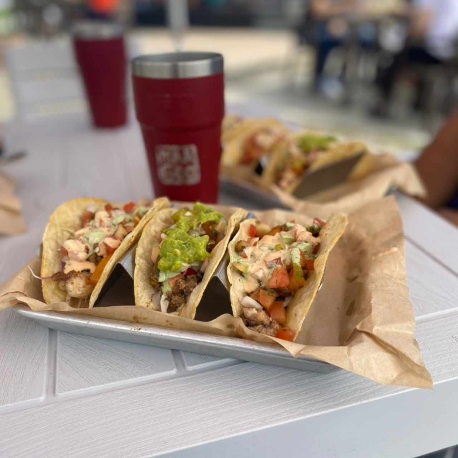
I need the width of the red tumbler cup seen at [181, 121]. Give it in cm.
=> 7.6
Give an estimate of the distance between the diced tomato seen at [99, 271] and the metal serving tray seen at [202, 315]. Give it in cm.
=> 9.0
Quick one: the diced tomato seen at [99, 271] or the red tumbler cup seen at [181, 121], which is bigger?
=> red tumbler cup
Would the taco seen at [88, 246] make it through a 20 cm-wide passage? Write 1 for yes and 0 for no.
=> 1
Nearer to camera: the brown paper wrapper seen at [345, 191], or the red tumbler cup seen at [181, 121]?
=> red tumbler cup
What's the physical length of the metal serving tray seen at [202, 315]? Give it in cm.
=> 24.1
